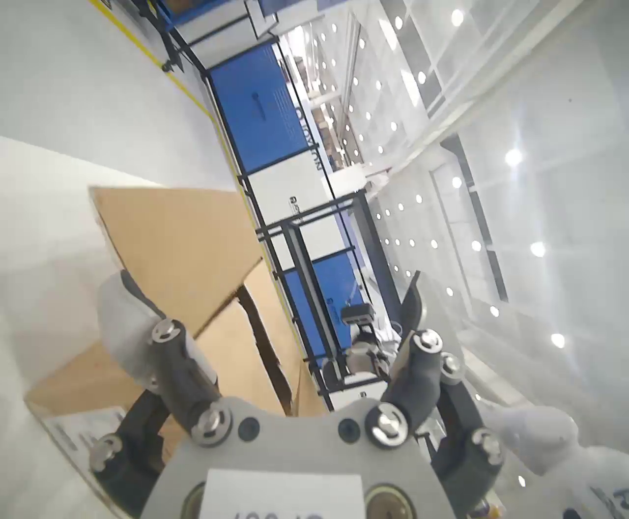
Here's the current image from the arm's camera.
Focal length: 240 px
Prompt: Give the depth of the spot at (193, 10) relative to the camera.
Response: Approx. 2.19 m

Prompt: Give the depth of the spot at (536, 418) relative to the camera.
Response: Approx. 0.46 m

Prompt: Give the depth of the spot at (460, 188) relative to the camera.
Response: Approx. 4.71 m

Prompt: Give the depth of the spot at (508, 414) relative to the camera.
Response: Approx. 0.52 m

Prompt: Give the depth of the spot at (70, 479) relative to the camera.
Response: Approx. 0.18 m

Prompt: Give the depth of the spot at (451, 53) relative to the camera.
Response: Approx. 3.51 m

